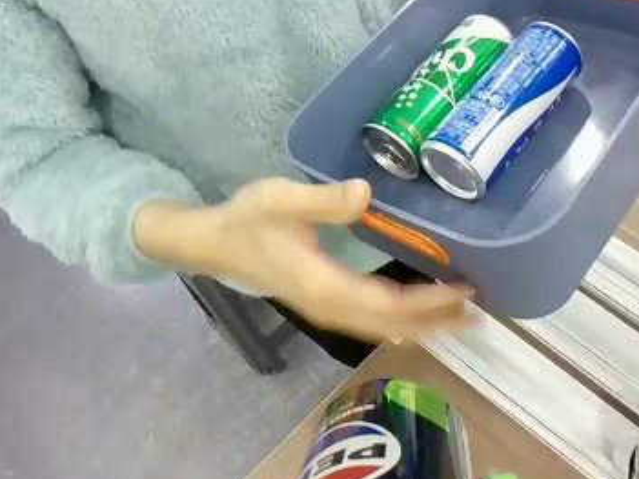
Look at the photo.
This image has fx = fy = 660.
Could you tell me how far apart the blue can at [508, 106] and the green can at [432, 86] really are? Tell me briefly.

Around 0.059m.

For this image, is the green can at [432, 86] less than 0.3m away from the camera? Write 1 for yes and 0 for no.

0

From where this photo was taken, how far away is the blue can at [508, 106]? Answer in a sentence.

I'd estimate 0.403m.

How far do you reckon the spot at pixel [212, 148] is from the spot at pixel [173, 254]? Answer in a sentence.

The distance is about 0.158m.

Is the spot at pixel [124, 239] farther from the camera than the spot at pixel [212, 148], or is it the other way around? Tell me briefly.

Looks like the spot at pixel [212, 148].

